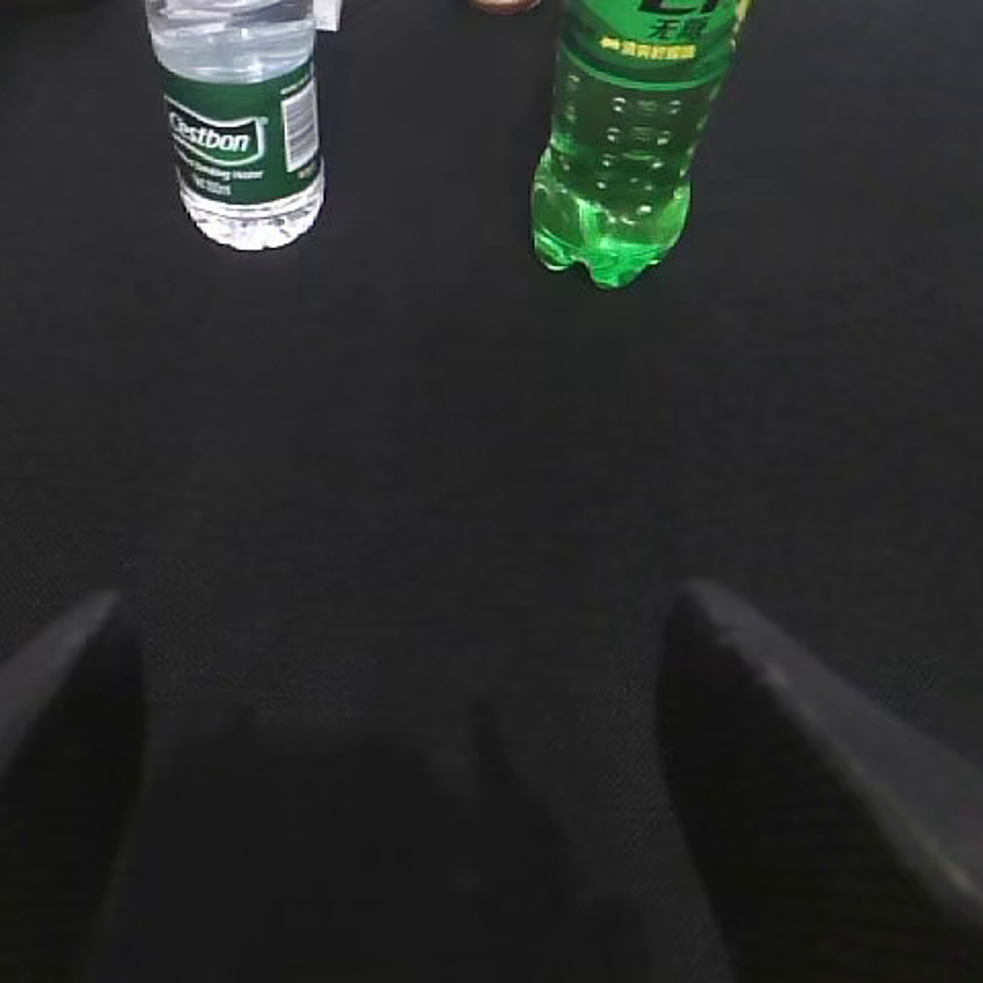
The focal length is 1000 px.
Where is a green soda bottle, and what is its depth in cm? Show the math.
Position in the image: (635, 146)
Endpoints: (549, 121), (694, 147)
Apparent size = √((694 − 549)² + (147 − 121)²) = 147 px
Real size ≈ 4.2 cm
Distance from the camera = focal length × real size ÷ apparent size = 1000 × 4.2 ÷ 147 = 28.6 cm
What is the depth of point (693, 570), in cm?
26.8
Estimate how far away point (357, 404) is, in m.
0.30
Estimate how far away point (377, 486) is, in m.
0.28
